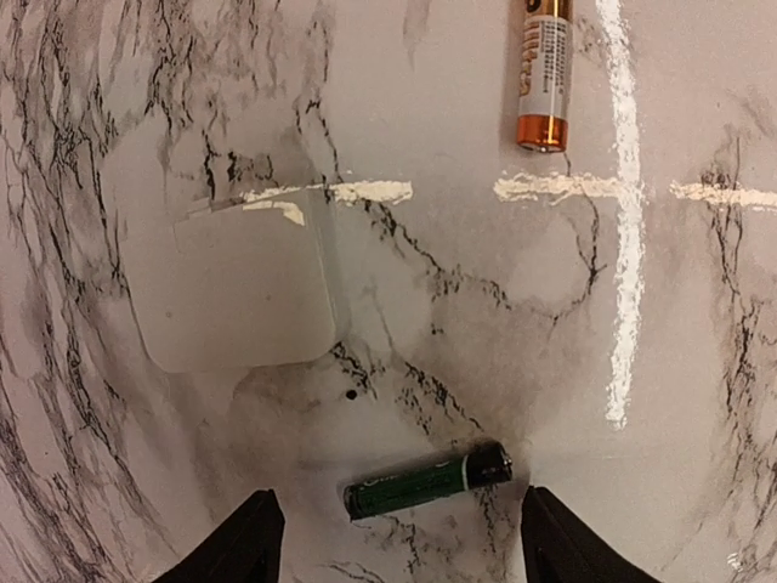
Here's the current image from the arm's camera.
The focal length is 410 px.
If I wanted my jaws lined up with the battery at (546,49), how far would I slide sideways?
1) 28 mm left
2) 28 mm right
2
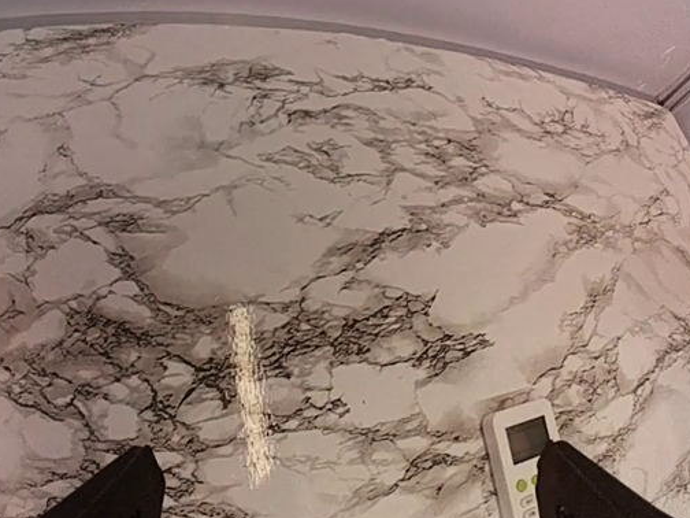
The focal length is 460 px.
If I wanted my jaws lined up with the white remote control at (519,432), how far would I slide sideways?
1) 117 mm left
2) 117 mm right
2
